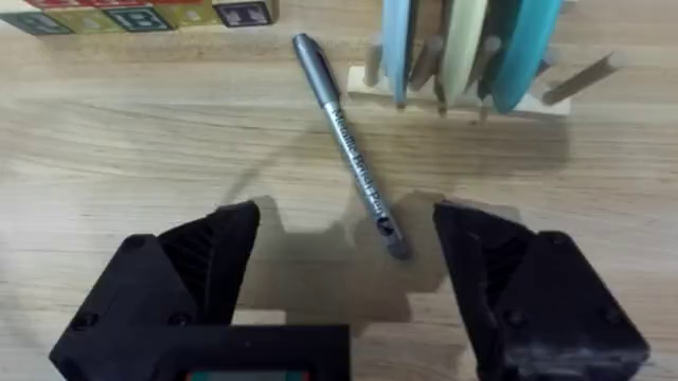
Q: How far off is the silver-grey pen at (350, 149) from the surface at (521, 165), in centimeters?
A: 10.4 centimeters
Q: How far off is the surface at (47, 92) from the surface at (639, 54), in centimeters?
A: 36.2 centimeters
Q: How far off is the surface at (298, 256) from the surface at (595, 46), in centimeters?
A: 22.2 centimeters
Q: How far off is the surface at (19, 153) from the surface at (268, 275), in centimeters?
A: 16.9 centimeters
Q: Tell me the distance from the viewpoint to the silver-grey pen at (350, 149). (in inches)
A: 8.9 inches
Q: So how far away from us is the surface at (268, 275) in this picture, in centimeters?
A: 22.9 centimeters
